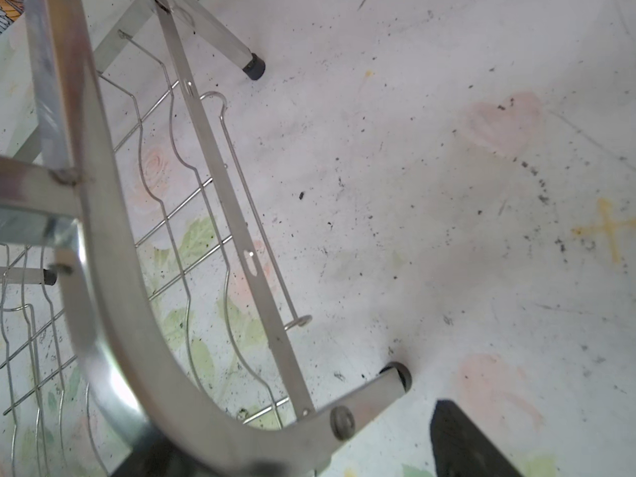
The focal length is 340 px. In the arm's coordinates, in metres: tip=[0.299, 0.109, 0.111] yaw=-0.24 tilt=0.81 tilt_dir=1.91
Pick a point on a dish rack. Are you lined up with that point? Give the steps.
Dish rack: pixel (249, 442)
Where the gripper would land if lowered vertically: (356, 390)
Error right in the picture: about -0.006 m
Error up in the picture: about -0.001 m
Picture right, in the arm's axes = (cos(yaw), sin(yaw)) = (cos(-0.24), sin(-0.24)) = (0.971, -0.238)
Picture up, in the arm's axes = (-sin(yaw), cos(yaw)) = (0.238, 0.971)
Move = error right * picture right + error up * picture up = -0.006 * (0.971, -0.238) + (-0.001) * (0.238, 0.971) = (-0.006, 0.000) m
Goal = tip + move = (0.299, 0.109) + (-0.006, 0.000) = (0.293, 0.109) m
Distance to move = sqrt((-0.006)^2 + 0.000^2) = 0.006 m
Lined up (within 0.02 m)? 0.006 < 0.02, so yes
